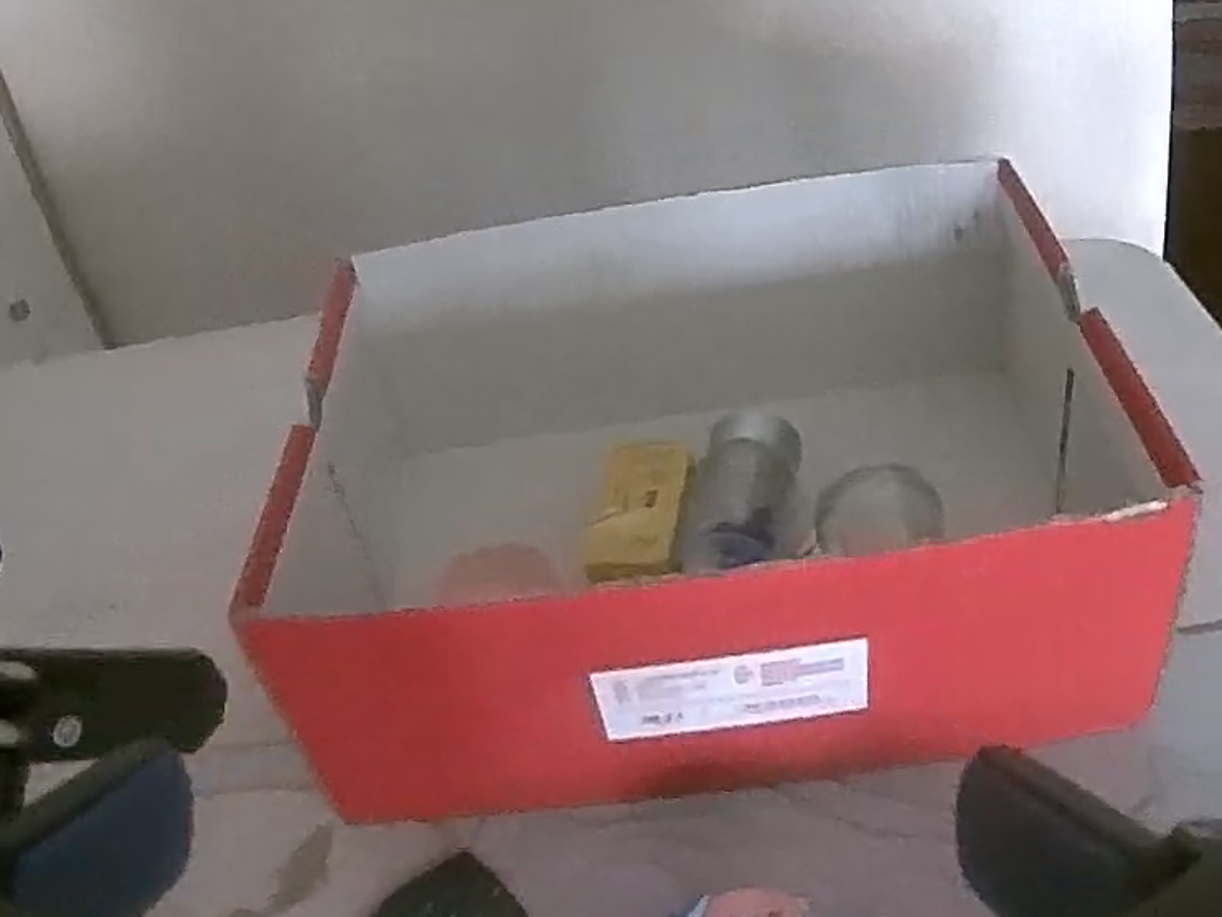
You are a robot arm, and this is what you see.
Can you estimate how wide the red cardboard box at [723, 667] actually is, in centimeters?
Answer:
roughly 28.4 centimeters
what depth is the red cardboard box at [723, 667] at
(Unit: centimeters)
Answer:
roughly 35.1 centimeters
